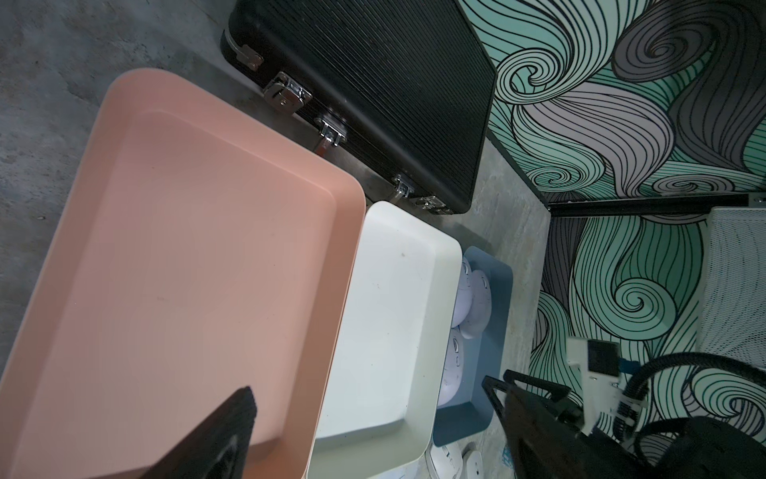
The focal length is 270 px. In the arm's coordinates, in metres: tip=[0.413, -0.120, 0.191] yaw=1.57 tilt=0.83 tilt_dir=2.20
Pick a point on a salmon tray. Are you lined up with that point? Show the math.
Salmon tray: at (186, 248)
Where the gripper would land if it went straight down: (240, 304)
Error right in the image ≈ -0.037 m
Error up in the image ≈ 0.046 m
Image right, in the arm's axes = (cos(yaw), sin(yaw)) = (cos(1.57), sin(1.57)) = (0.001, 1.000)
Image up, in the arm's axes = (-sin(yaw), cos(yaw)) = (-1.000, 0.001)
Move = error right × image right + error up × image up = -0.037 × (0.001, 1.000) + 0.046 × (-1.000, 0.001) = (-0.046, -0.037) m
Goal = tip + move = (0.413, -0.120) + (-0.046, -0.037) = (0.367, -0.157) m
Distance to move = √((-0.046)² + (-0.037)²) = 0.059 m
Lined up (within 0.02 m)? 0.059 ≥ 0.02, so no
